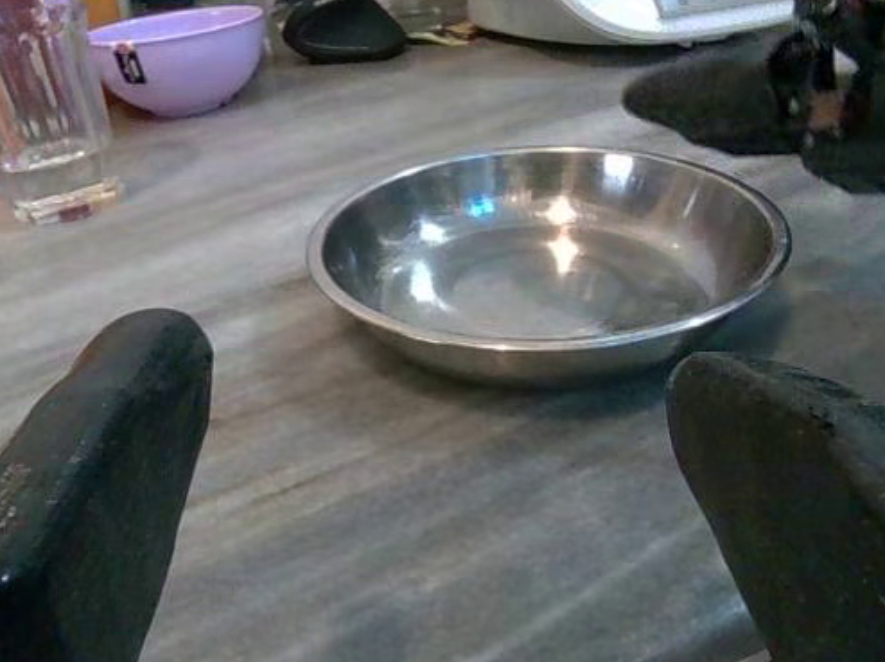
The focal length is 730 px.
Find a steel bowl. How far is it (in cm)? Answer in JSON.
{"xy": [516, 266], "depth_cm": 28.3}
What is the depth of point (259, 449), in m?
0.21
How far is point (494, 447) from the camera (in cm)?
20.0
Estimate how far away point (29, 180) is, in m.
0.38
